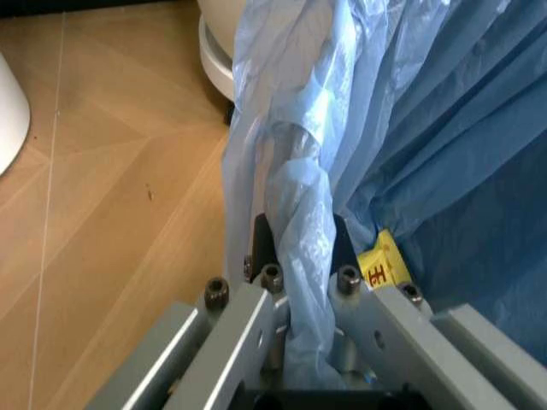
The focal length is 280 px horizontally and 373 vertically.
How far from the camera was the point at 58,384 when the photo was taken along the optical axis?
0.424 meters

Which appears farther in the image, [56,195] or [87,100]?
[87,100]

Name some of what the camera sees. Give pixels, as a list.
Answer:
- bag (298, 172)

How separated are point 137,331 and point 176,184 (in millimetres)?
234

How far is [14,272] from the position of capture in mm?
487

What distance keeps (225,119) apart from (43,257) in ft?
1.385

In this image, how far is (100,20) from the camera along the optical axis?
81.6cm

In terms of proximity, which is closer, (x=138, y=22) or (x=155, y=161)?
(x=155, y=161)

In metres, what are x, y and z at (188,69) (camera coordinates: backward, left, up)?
(-0.758, 0.227, 0.282)

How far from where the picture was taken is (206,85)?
734 mm

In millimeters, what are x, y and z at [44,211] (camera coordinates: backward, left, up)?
(-541, 445, -6)

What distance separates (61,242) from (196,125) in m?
0.328

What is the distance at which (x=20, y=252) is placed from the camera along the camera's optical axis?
50.3 cm

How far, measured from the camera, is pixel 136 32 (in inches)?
31.83

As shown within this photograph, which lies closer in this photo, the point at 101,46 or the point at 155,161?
the point at 155,161

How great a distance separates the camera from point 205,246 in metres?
0.542

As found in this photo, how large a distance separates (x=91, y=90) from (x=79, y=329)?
45.8 cm

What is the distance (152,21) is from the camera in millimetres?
834
